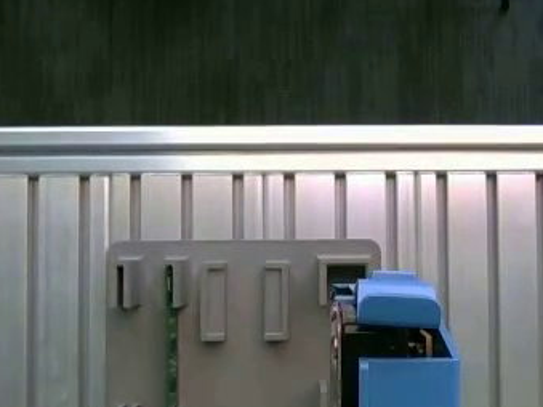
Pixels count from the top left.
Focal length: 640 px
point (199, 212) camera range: 0.500 meters
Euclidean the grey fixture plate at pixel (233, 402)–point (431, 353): 0.381 meters
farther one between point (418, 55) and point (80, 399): Point (418, 55)
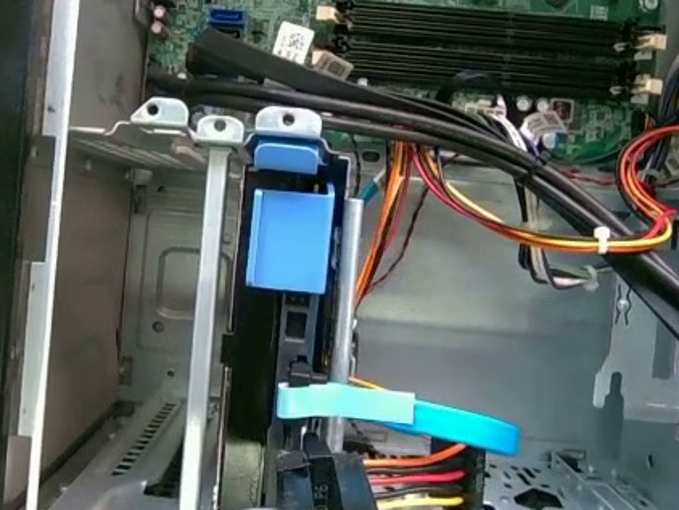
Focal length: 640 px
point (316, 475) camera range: 0.147 meters
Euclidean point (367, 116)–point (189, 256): 0.130 meters
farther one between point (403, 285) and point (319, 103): Point (403, 285)
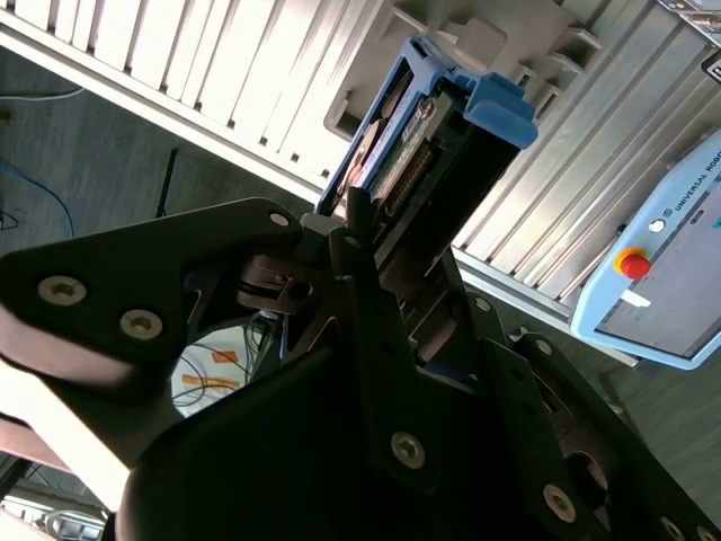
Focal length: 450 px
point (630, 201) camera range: 0.532 meters
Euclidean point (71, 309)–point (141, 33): 0.499 meters
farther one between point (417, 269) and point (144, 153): Point (144, 153)
